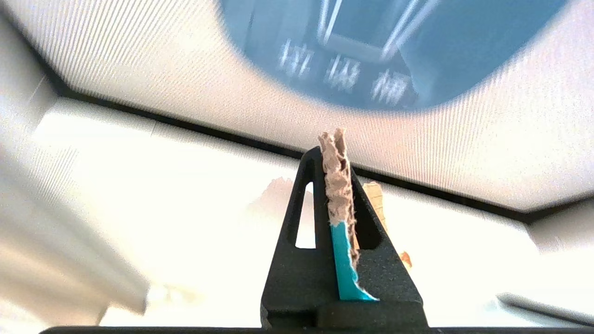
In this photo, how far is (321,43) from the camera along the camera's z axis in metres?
0.10

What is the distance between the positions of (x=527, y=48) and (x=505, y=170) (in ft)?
0.25

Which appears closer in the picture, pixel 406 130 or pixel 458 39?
pixel 458 39

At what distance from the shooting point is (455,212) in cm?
18.4

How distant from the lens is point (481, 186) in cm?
16.2

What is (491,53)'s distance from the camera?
0.09m

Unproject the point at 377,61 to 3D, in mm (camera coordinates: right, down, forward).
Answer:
(28, -38, 103)

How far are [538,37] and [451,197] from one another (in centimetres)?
11.3

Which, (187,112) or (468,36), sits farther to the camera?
(187,112)

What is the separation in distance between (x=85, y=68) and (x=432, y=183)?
178 mm

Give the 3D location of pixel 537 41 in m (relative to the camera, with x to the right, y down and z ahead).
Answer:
(0.070, -0.038, 0.087)

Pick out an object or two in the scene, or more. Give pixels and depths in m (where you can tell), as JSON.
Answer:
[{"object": "cardboard scrap", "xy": [338, 185]}, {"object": "sticker", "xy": [371, 47], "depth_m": 0.098}]

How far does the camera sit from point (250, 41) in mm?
105

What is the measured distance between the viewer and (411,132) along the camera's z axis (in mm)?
133

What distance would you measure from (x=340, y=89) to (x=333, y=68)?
1.1cm

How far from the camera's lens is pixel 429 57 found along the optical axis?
0.10 m

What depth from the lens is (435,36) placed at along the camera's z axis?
91 mm

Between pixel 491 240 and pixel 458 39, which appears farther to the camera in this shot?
pixel 491 240
